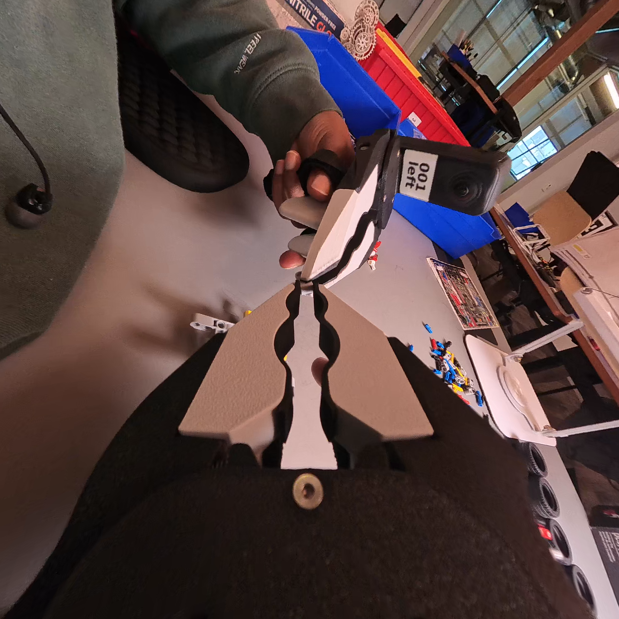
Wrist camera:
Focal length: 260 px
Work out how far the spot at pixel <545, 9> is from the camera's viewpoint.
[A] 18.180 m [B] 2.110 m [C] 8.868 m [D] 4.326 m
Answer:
[D] 4.326 m
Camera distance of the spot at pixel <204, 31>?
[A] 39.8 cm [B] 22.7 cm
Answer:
[B] 22.7 cm
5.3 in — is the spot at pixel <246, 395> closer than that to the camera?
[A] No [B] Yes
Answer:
[B] Yes
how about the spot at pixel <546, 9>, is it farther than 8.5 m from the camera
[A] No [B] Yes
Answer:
[A] No
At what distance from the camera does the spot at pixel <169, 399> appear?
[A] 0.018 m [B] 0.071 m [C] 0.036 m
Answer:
[B] 0.071 m
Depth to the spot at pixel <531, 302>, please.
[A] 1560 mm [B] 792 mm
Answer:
[A] 1560 mm
